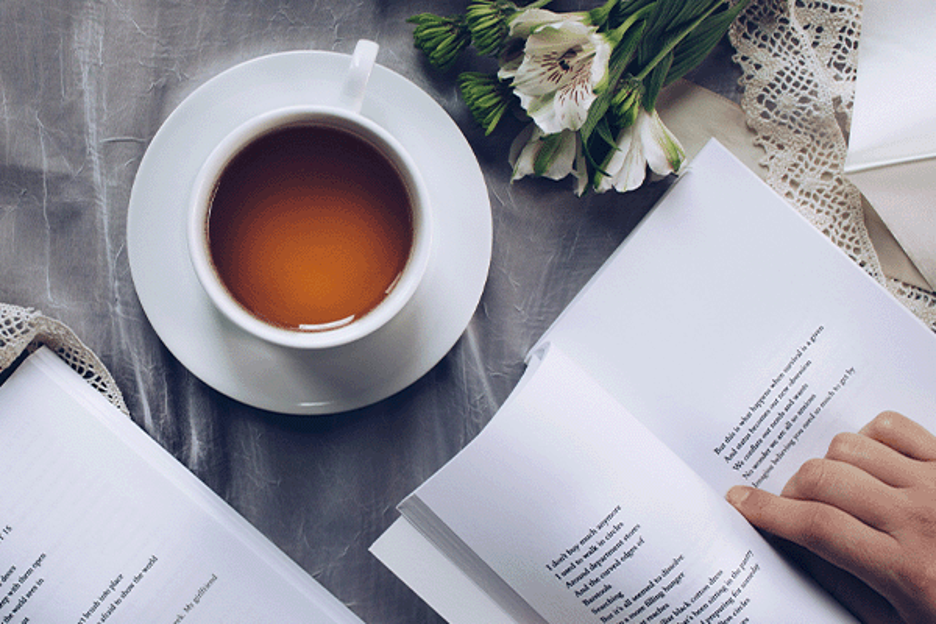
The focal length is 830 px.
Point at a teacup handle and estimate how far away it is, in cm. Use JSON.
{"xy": [359, 74], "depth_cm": 31.9}
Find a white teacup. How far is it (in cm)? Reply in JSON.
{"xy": [312, 222], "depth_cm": 35.0}
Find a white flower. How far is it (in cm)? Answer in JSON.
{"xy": [557, 67], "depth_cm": 32.5}
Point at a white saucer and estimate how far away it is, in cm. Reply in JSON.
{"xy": [281, 364], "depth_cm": 34.3}
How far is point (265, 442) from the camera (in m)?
0.369
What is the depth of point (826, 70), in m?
0.373
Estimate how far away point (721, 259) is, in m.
0.367
